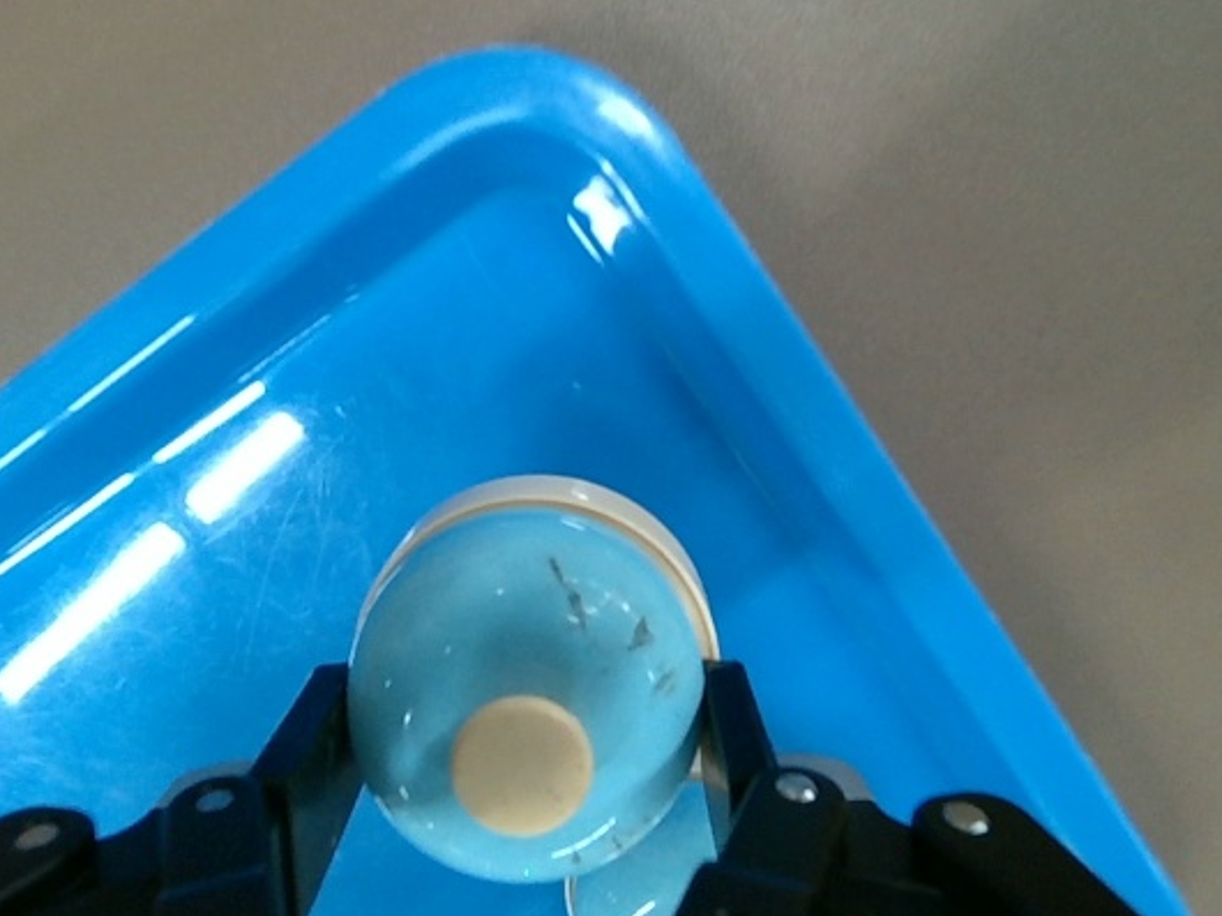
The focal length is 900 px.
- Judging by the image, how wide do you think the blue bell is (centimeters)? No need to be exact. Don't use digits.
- five centimetres
